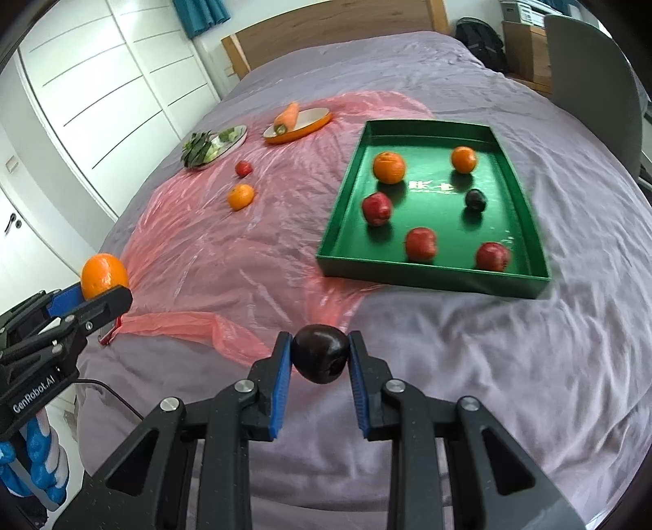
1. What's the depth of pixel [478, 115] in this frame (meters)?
0.366m
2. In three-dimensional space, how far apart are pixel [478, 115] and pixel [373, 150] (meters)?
0.282m
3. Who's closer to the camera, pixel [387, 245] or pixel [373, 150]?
pixel [387, 245]
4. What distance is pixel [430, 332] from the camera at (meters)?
0.190m
